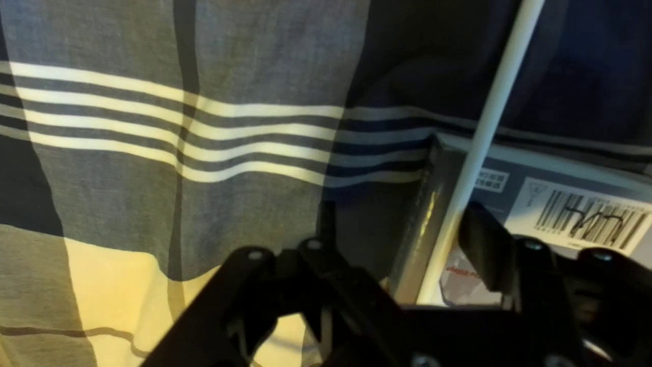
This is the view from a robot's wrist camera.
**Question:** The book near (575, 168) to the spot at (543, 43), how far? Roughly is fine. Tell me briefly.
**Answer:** Straight line: 5 cm.

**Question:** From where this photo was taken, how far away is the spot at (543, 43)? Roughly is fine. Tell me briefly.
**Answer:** Its depth is about 14 cm.

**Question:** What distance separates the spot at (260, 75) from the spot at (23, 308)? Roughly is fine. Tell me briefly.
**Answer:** Straight line: 22 cm.

